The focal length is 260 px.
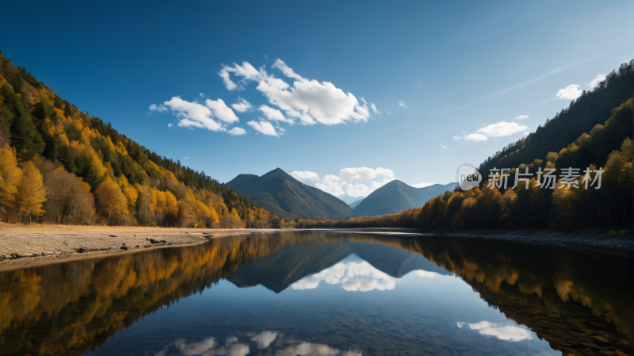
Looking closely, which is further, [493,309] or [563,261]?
[563,261]

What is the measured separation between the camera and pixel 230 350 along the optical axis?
8.38 meters

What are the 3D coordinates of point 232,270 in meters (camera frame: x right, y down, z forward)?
(-8.09, 8.89, 25.00)

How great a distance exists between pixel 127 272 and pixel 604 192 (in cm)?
7428

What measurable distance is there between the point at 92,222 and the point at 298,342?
78.0 meters

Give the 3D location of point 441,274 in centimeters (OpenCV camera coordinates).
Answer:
(1064, 824, 2223)

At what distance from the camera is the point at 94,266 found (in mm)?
24328

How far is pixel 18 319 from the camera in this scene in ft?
34.3

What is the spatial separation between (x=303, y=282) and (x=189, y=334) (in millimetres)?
11622

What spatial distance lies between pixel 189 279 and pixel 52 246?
28.5 m

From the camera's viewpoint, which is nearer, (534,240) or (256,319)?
(256,319)

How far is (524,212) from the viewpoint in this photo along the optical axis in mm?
75938

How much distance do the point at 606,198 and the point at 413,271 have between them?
51.5m

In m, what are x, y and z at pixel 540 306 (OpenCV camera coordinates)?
(10.71, 6.14, 12.48)

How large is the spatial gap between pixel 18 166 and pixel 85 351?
225ft

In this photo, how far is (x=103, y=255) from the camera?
107ft

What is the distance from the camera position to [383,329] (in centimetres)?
1020

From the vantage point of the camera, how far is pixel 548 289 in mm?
15461

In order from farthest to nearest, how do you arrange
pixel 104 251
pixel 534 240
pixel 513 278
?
pixel 534 240 > pixel 104 251 > pixel 513 278

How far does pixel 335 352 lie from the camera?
823cm

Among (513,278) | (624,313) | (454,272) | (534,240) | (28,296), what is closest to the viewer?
(624,313)

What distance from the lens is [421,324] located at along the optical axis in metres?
10.8

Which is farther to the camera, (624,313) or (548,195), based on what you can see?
(548,195)
